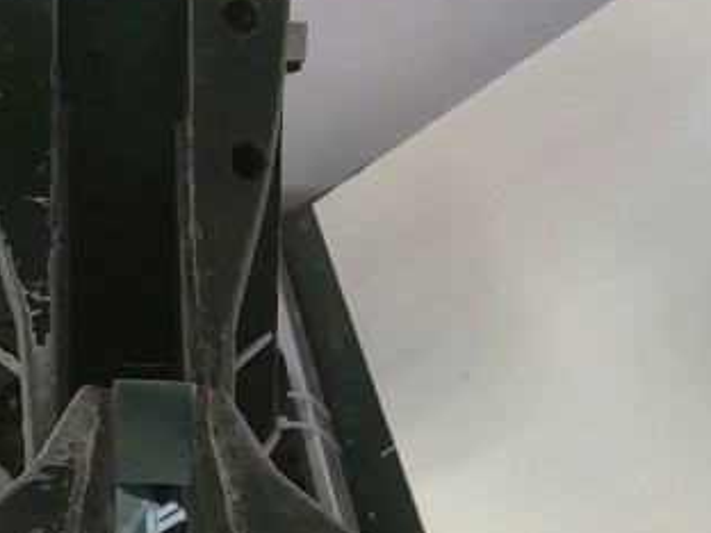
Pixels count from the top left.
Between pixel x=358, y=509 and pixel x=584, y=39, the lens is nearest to pixel x=358, y=509.
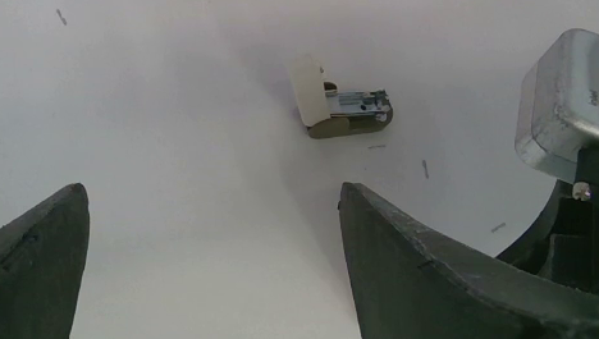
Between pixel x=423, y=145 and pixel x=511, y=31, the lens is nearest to pixel x=423, y=145.
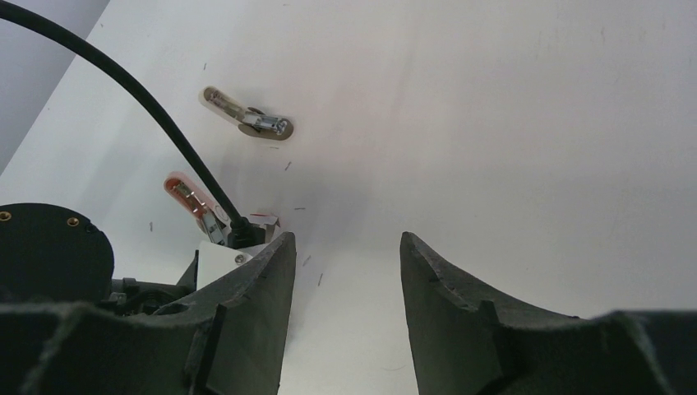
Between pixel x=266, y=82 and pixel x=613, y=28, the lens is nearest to pixel x=613, y=28.
